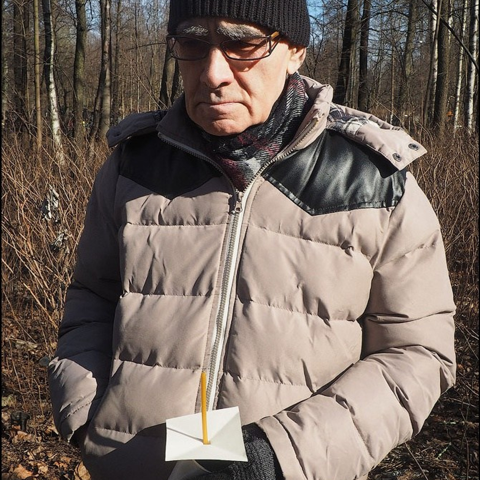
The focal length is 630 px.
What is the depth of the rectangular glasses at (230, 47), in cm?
83.3
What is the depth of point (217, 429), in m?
0.794
